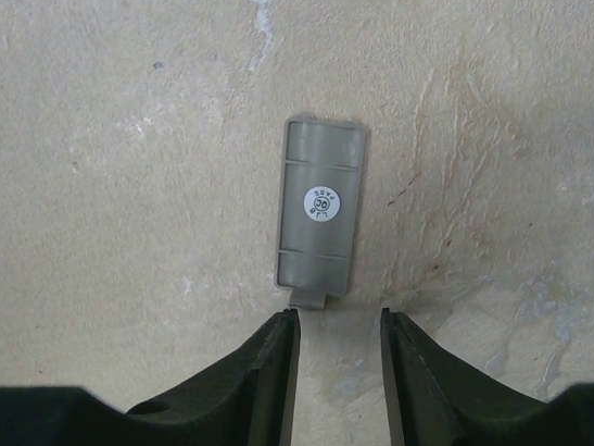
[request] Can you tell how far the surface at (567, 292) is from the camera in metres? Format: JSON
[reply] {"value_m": 0.144}
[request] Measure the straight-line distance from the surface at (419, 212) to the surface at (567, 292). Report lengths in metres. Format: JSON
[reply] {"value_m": 0.056}
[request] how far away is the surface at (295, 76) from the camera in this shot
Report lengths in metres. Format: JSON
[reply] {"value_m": 0.137}
